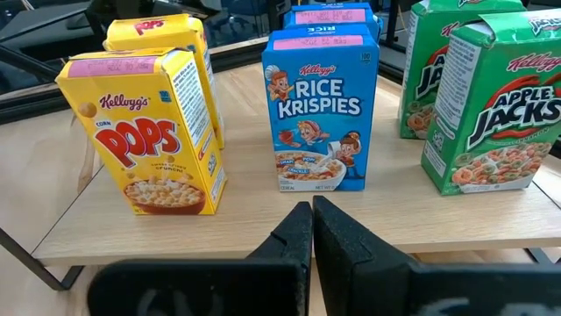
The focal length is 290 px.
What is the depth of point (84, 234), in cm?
22.4
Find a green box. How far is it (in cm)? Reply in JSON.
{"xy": [495, 125], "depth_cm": 18.8}
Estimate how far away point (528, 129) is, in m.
0.189
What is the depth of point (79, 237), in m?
0.222
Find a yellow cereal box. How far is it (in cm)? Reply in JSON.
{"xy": [133, 91], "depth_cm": 17.3}
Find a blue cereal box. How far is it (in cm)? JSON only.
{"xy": [320, 62], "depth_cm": 16.9}
